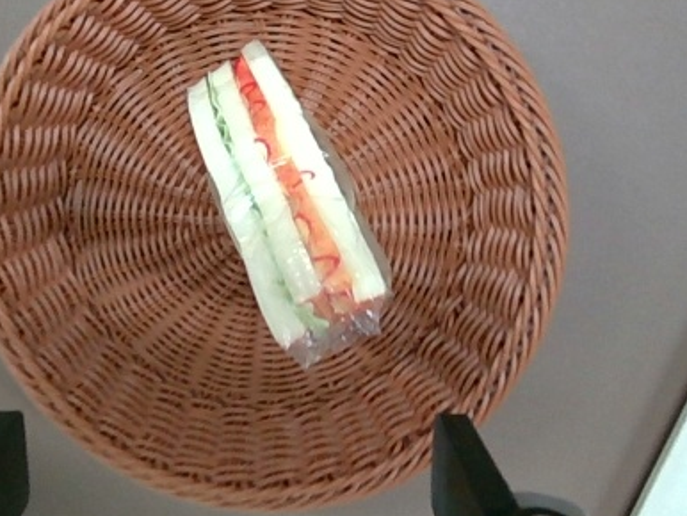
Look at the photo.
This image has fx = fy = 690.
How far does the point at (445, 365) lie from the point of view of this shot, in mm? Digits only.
372
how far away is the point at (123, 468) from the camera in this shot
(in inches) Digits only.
14.1
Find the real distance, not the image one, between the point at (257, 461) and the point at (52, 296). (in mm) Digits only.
141
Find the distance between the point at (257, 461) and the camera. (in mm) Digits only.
374
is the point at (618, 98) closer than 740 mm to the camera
Yep.
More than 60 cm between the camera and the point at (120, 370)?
Nope.
